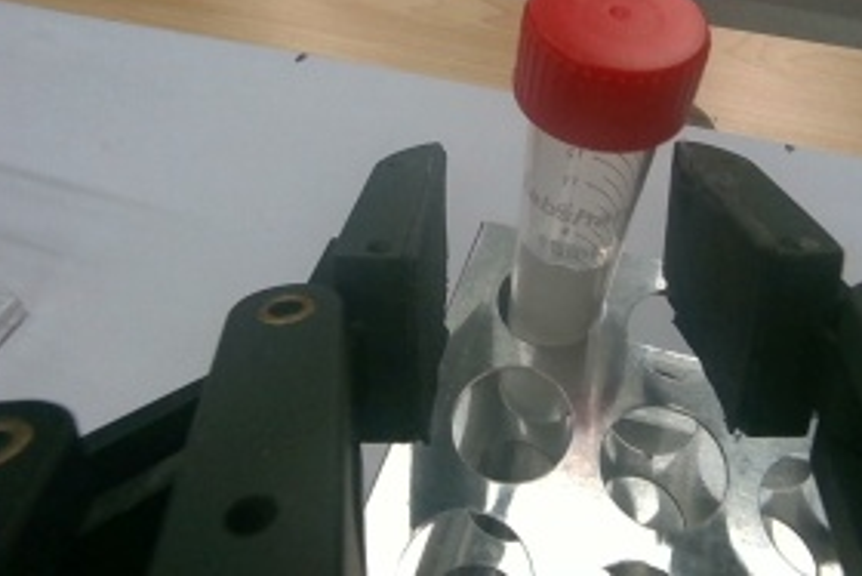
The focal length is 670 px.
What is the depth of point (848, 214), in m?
0.227
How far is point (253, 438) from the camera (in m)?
0.056
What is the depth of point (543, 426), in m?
0.104
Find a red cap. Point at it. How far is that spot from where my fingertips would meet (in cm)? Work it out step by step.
Where the fingertips would meet: pixel (563, 245), depth ~ 11.2 cm
Red cap: pixel (614, 26), depth ~ 7.2 cm
Ahead = object depth - fingertip depth = 7.2 - 11.2 = -4.0 cm
Right of the fingertips ~ 0.2 cm
Down from the fingertips ~ -2.6 cm
Total distance = sqrt(ahead**2 + right**2 + down**2) = sqrt((-4.0)**2 + 0.2**2 + (-2.6)**2) = 4.8 cm
